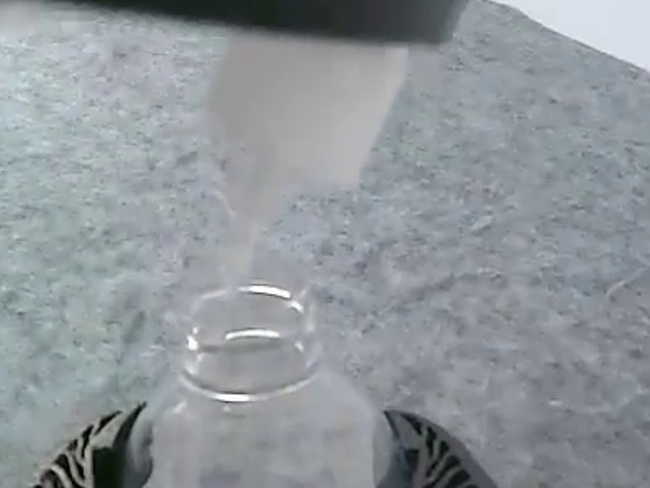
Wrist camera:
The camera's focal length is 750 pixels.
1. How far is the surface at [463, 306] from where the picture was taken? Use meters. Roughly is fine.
Roughly 0.31 meters.
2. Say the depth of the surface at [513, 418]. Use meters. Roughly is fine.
Roughly 0.27 meters.
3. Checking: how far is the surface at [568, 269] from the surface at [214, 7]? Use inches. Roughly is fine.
Roughly 11 inches.
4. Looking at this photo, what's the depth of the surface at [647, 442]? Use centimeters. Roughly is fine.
Roughly 27 centimeters.
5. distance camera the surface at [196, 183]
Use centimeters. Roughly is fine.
Roughly 35 centimeters.
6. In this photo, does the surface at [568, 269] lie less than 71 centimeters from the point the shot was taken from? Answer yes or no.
Yes.
